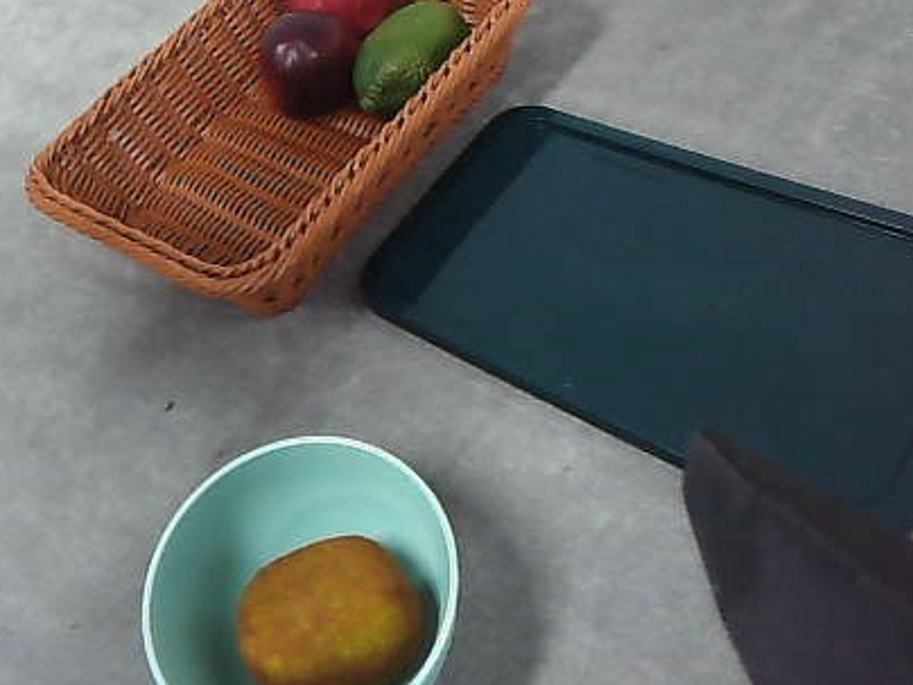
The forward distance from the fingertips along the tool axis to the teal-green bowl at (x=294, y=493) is 25.3 cm.
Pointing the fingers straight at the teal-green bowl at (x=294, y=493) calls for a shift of 0.7 cm left and 19.0 cm down.
